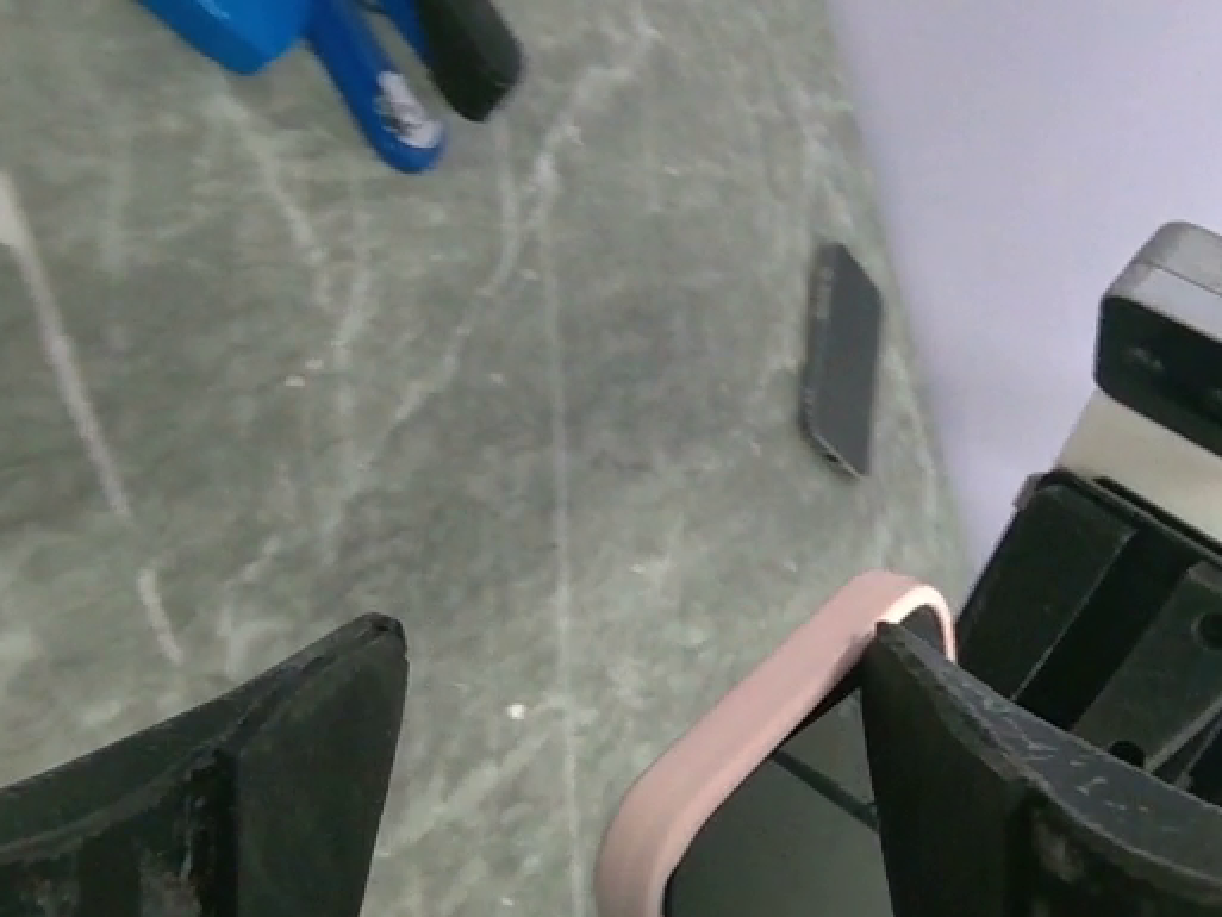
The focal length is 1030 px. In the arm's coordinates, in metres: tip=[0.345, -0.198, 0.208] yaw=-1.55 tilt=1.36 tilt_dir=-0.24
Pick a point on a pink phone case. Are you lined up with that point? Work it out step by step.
Pink phone case: at (749, 722)
Where the gripper would land if it went straight down: (70, 739)
Offset right in the picture ≈ 0.009 m
Offset up in the picture ≈ -0.012 m
Picture right, in the arm's axes = (cos(yaw), sin(yaw)) = (cos(-1.55), sin(-1.55)) = (0.021, -1.000)
Picture up, in the arm's axes = (-sin(yaw), cos(yaw)) = (1.000, 0.021)
Move = offset right · picture right + offset up · picture up = 0.009 · (0.021, -1.000) + (-0.012) · (1.000, 0.021) = (-0.012, -0.009) m
Goal = tip + move = (0.345, -0.198) + (-0.012, -0.009) = (0.333, -0.207) m
Length of the move = √((-0.012)² + (-0.009)²) = 0.015 m
Lined up (within 0.02 m)? 0.015 < 0.02, so yes
